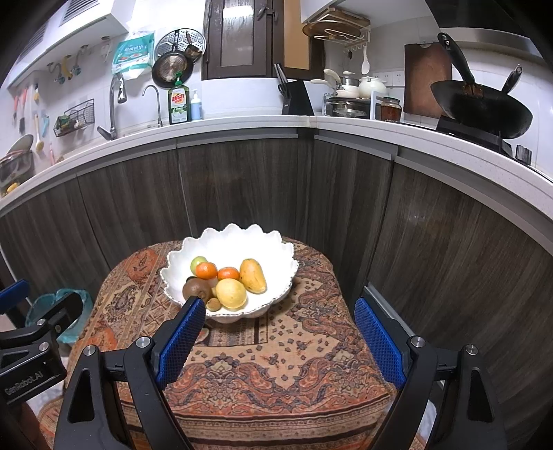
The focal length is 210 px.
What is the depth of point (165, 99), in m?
0.808
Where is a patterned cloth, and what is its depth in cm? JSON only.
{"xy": [290, 378], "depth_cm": 27.3}
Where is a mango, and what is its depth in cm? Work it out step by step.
Position in the image: (252, 277)
Endpoints: (246, 259), (257, 293)
Apparent span = √((257 - 246)² + (293 - 259)²) = 36 px
Real span ≈ 7.4 cm
Depth = focal length × real span / apparent span = 210 × 7.4 / 36 = 43.2 cm
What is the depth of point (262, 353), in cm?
31.5
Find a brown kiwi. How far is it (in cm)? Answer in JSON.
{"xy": [196, 286], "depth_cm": 36.6}
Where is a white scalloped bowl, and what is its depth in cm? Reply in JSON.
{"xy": [227, 247], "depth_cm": 52.7}
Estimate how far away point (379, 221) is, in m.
0.437
